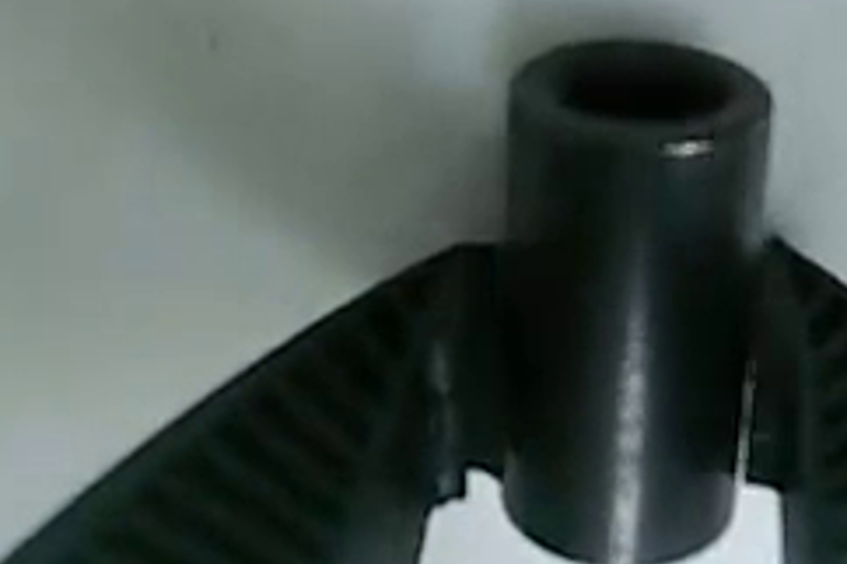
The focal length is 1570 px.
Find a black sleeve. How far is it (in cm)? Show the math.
Location: (635, 180)
Edges: (507, 299), (755, 309)
Apparent span = √((755 - 507)² + (309 - 299)²) = 248 px
True span ≈ 2.0 cm
Distance from the camera = focal length · true span / apparent span = 1570 · 2.0 / 248 = 12.7 cm
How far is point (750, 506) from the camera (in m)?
0.156
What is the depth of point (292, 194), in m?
0.146
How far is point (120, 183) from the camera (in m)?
0.146
